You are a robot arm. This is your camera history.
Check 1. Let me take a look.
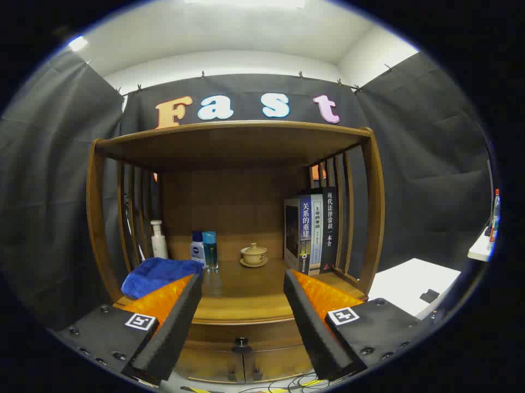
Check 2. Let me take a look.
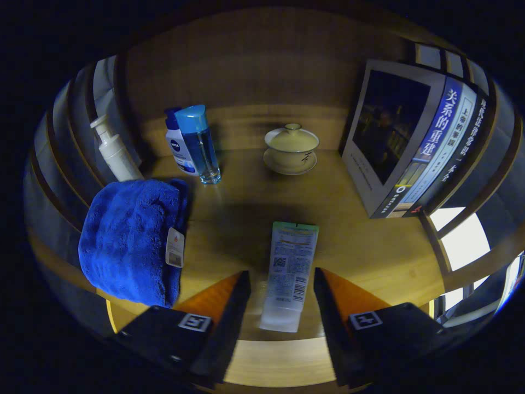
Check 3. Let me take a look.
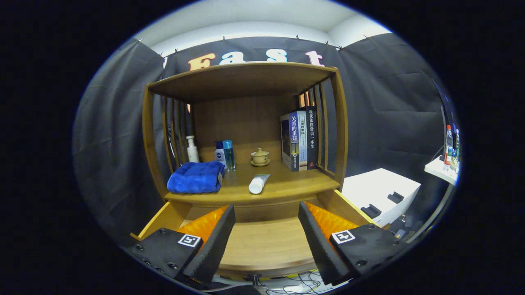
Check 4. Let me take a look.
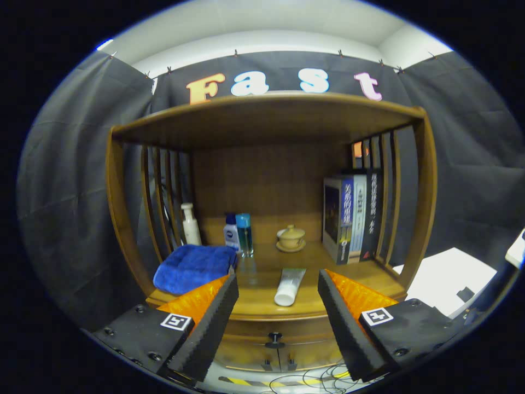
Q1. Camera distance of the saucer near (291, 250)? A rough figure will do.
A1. It's roughly 507 mm from the lens.

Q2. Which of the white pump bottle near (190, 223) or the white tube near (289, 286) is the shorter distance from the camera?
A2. That would be the white tube.

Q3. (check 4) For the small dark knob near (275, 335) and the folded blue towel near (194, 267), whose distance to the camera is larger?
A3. I'd go with the folded blue towel.

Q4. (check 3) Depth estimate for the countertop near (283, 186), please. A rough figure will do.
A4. It's about 396 mm away.

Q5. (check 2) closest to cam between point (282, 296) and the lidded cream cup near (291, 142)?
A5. Pretty sure it's point (282, 296).

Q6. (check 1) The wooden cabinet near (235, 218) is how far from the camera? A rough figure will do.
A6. Roughly 626 mm.

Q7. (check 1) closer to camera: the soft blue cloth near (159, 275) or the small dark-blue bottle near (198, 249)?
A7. I'd say the soft blue cloth.

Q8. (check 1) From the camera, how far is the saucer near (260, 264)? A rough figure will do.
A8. The saucer near (260, 264) sits about 531 mm away.

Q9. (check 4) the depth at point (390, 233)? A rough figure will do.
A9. About 322 mm.

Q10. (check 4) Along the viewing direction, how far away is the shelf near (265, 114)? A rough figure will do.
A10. Depth: 287 mm.

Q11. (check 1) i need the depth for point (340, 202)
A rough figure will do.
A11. 450 mm, roughly.

